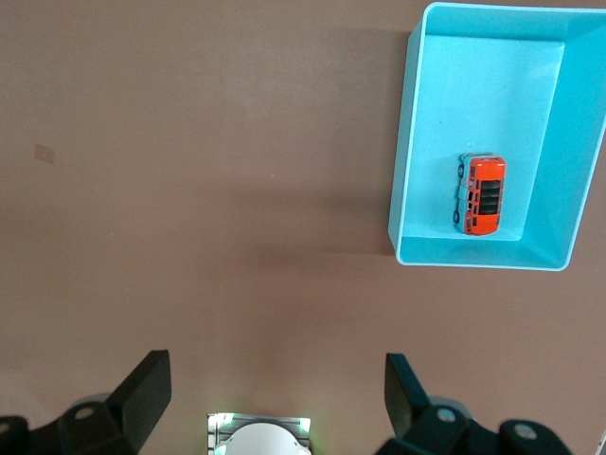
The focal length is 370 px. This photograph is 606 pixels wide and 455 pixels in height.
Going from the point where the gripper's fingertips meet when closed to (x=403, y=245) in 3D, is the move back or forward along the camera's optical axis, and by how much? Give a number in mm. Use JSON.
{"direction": "forward", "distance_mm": 397}

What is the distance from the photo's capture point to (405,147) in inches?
18.79

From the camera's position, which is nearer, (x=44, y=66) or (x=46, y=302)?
(x=44, y=66)

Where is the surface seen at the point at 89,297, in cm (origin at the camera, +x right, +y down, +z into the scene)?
(-37.1, 11.7, 62.4)

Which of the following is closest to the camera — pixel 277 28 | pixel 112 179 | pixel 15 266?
pixel 277 28

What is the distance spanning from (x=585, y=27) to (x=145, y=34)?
0.581 m

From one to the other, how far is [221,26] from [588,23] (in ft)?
1.532

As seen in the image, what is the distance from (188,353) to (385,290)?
366 mm

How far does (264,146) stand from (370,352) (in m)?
0.399

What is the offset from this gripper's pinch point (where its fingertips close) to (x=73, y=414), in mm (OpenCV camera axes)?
(-56, -6, -59)

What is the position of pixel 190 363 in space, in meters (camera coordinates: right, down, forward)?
(-0.207, 0.243, 0.659)

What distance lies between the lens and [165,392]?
14.7 cm

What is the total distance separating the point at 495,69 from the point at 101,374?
830 mm

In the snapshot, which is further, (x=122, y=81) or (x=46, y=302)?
(x=46, y=302)

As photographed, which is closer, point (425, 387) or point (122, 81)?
point (122, 81)

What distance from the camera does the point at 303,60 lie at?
0.521 meters

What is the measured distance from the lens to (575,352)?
2.135 feet

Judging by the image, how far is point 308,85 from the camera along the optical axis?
531mm

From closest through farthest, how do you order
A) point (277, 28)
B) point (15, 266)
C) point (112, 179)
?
point (277, 28) < point (112, 179) < point (15, 266)

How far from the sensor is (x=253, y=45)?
51.6cm

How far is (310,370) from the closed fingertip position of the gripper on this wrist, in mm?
535

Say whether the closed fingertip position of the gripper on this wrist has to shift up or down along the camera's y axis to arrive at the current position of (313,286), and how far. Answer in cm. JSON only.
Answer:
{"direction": "down", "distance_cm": 3.7}

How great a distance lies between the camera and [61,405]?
0.686m

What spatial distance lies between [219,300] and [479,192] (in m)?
0.444

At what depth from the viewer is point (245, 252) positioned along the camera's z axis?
0.601 metres

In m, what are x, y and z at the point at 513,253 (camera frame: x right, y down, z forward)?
(0.315, 0.037, 0.550)

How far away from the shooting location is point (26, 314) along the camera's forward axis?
24.95 inches
